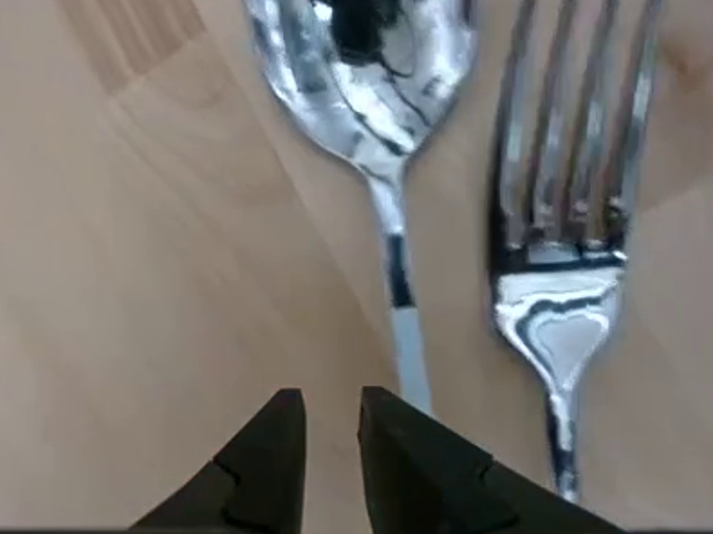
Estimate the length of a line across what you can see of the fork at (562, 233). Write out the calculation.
Physical span ~ 2.4 cm
Edge pixels: (490, 223), (625, 243)
Span in the image = sqrt((625 - 490)**2 + (243 - 223)**2) = 136 px
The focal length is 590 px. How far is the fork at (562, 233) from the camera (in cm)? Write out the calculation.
Depth = focal length * physical span / span in the image = 590 * 2.4 / 136 = 10.4 cm
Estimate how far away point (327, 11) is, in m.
0.111
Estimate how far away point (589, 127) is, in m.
0.106
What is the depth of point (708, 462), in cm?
10.6
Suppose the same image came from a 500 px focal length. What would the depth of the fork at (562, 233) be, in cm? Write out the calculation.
Depth = focal length * physical span / span in the image = 500 * 2.4 / 136 = 8.8 cm
